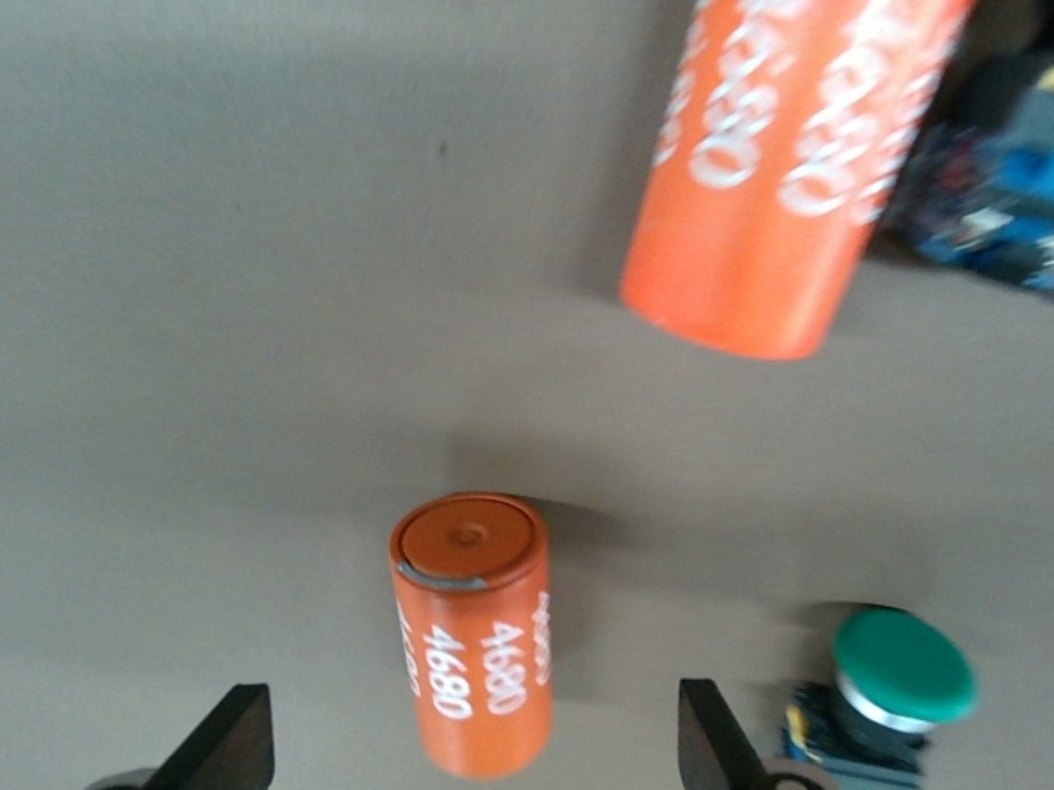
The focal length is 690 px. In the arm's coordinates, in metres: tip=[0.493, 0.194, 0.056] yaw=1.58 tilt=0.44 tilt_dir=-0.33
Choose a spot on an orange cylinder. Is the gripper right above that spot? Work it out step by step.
Orange cylinder: at (473, 632)
Spot straight below the gripper: (500, 617)
Offset right in the image ≈ -0.007 m
Offset up in the image ≈ -0.003 m
Image right, in the arm's axes = (cos(yaw), sin(yaw)) = (cos(1.58), sin(1.58)) = (-0.009, 1.000)
Image up, in the arm's axes = (-sin(yaw), cos(yaw)) = (-1.000, -0.009)
Move = offset right * image right + offset up * image up = -0.007 * (-0.009, 1.000) + (-0.003) * (-1.000, -0.009) = (0.003, -0.007) m
Goal = tip + move = (0.493, 0.194) + (0.003, -0.007) = (0.496, 0.187) m
Length of the move = sqrt(0.003^2 + (-0.007)^2) = 0.008 m
Lined up (within 0.02 m)? 0.008 < 0.02, so yes
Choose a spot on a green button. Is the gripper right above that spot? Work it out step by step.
Green button: at (892, 685)
Spot straight below the gripper: (500, 617)
Offset right in the image ≈ 0.110 m
Offset up in the image ≈ -0.022 m
Image right, in the arm's axes = (cos(yaw), sin(yaw)) = (cos(1.58), sin(1.58)) = (-0.009, 1.000)
Image up, in the arm's axes = (-sin(yaw), cos(yaw)) = (-1.000, -0.009)
Move = offset right * image right + offset up * image up = 0.110 * (-0.009, 1.000) + (-0.022) * (-1.000, -0.009) = (0.021, 0.110) m
Goal = tip + move = (0.493, 0.194) + (0.021, 0.110) = (0.514, 0.304) m
Length of the move = sqrt(0.021^2 + 0.110^2) = 0.112 m
Lined up (within 0.02 m)? 0.112 >= 0.02, so no
